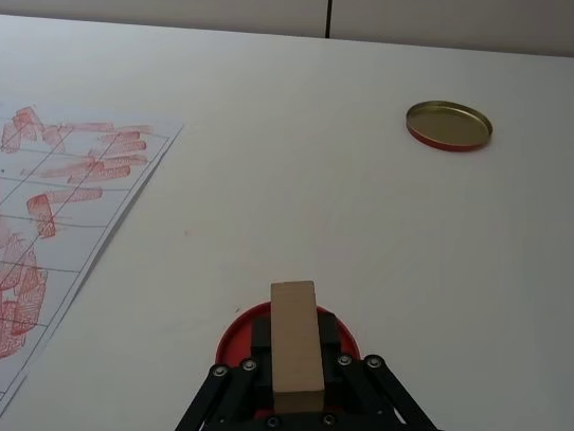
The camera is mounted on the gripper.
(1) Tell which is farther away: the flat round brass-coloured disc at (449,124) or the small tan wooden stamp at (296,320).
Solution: The flat round brass-coloured disc.
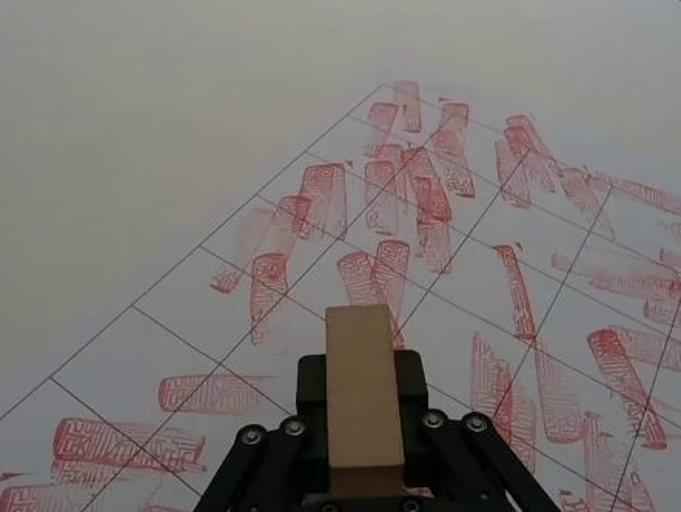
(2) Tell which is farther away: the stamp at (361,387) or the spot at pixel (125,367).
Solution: The spot at pixel (125,367).
